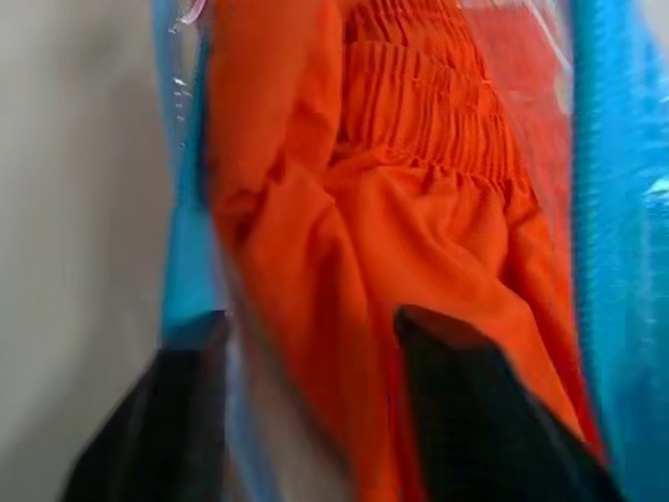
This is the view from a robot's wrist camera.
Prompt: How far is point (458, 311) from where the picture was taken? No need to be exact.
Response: 13 centimeters

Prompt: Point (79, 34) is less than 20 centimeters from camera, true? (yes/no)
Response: Yes

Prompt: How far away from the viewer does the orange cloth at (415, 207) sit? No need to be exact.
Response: 13 centimeters

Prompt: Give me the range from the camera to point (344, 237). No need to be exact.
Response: 12 centimeters

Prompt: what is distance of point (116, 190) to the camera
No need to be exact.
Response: 13 centimeters

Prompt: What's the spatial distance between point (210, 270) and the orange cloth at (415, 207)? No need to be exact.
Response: 5 centimeters

